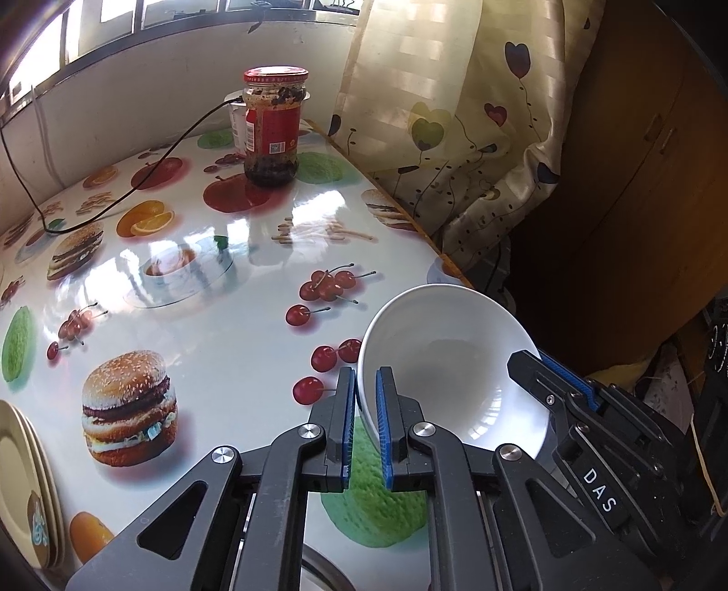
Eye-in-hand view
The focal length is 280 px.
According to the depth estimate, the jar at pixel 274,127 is 23.2 cm from the camera.
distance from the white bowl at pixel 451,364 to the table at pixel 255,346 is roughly 13.2 cm
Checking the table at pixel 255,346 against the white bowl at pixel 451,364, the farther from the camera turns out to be the table.
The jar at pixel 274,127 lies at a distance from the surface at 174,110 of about 26.9 cm.
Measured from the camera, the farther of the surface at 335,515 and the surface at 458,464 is the surface at 335,515.
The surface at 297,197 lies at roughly 28.8 cm from the camera.
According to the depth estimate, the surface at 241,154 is 32.0 cm from the camera.
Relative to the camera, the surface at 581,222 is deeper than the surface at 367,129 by 20.4 cm.
